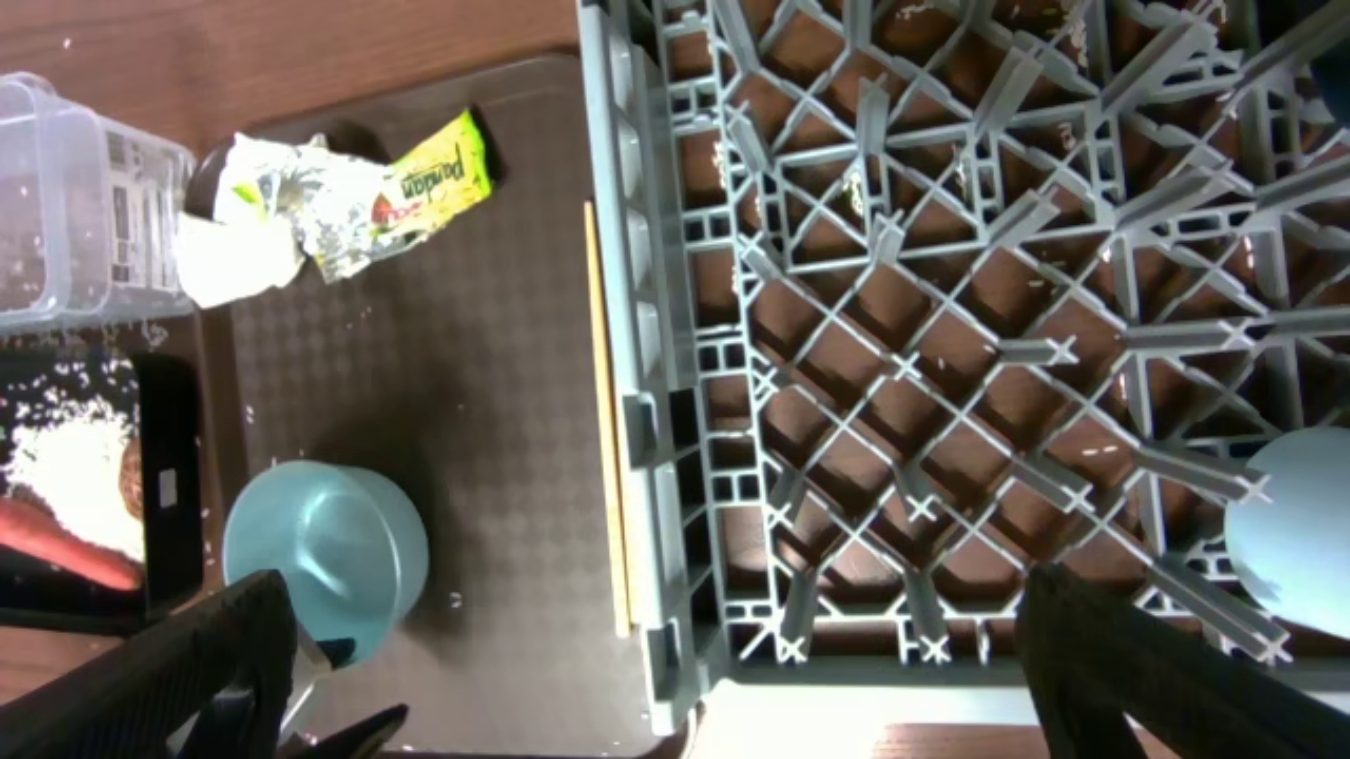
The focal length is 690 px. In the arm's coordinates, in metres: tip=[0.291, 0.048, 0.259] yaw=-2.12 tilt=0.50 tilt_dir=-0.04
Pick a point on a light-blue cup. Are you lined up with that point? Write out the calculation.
Light-blue cup: at (325, 523)
Going straight down, the gripper lands at: (804, 446)
Offset right in the picture: about -0.286 m
Offset up in the picture: about -0.058 m
Picture right, in the arm's axes = (cos(yaw), sin(yaw)) = (cos(-2.12), sin(-2.12)) = (-0.522, -0.853)
Picture up, in the arm's axes = (-sin(yaw), cos(yaw)) = (0.853, -0.522)
Move = offset right * picture right + offset up * picture up = -0.286 * (-0.522, -0.853) + (-0.058) * (0.853, -0.522) = (0.100, 0.274) m
Goal = tip + move = (0.291, 0.048) + (0.100, 0.274) = (0.391, 0.322) m
Distance to move = sqrt(0.100^2 + 0.274^2) = 0.292 m
Lined up (within 0.02 m)? 0.292 >= 0.02, so no
